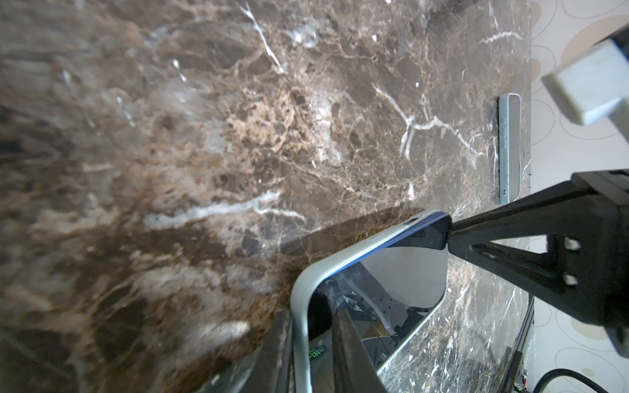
What's the remaining forward stroke to the phone at (x=385, y=277) in inches? Just the number.
1.3
Camera view: the phone at (x=385, y=277) left or right of the gripper?
right
